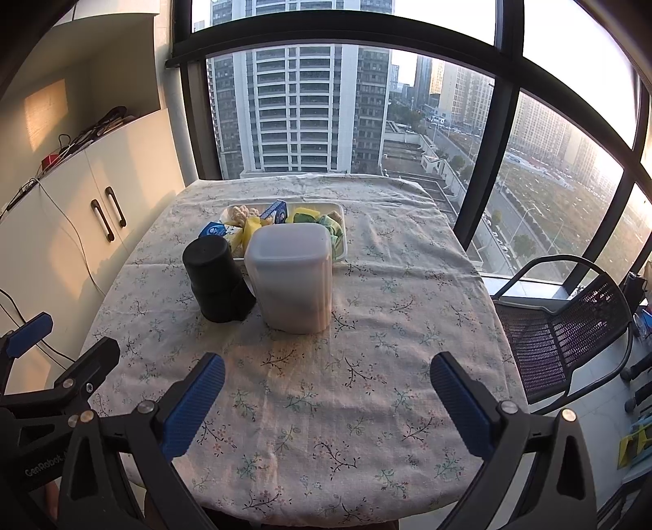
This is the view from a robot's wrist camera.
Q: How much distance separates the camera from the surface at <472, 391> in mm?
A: 76 mm
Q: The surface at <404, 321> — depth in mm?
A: 375 mm
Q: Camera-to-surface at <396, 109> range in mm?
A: 768 mm
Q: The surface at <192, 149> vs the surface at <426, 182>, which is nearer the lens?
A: the surface at <192, 149>
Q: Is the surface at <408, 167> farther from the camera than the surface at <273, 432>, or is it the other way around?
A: the surface at <408, 167>
